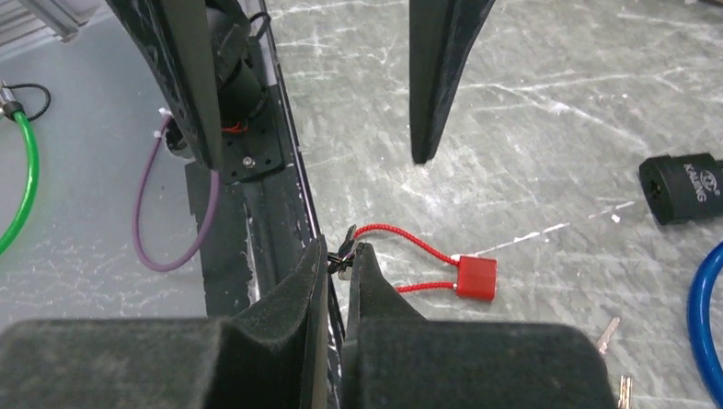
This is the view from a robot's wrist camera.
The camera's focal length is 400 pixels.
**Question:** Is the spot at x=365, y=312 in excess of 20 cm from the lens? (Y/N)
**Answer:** N.

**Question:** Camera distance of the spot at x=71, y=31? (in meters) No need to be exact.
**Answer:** That's 0.59 m.

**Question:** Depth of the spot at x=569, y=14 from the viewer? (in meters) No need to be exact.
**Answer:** Depth: 0.43 m.

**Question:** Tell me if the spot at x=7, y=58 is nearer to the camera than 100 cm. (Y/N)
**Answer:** Y.

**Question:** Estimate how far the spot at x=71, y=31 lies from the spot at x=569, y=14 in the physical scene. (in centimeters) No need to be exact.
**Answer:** The distance is about 69 cm.

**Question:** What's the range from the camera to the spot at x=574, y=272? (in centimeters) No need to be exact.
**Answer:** Roughly 33 cm.

